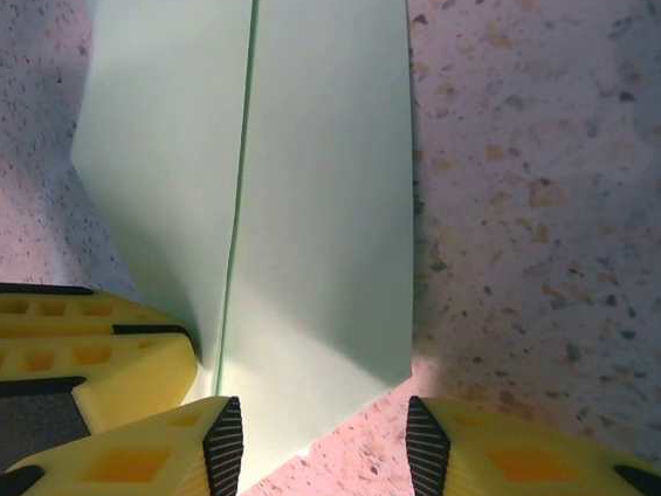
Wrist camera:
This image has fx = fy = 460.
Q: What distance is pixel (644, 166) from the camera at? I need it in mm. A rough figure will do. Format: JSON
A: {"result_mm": 63}
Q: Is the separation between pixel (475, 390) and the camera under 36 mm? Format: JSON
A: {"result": false}
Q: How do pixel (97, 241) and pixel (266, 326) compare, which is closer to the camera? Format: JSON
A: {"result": "pixel (266, 326)"}
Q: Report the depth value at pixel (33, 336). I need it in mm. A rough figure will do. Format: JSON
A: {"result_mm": 123}
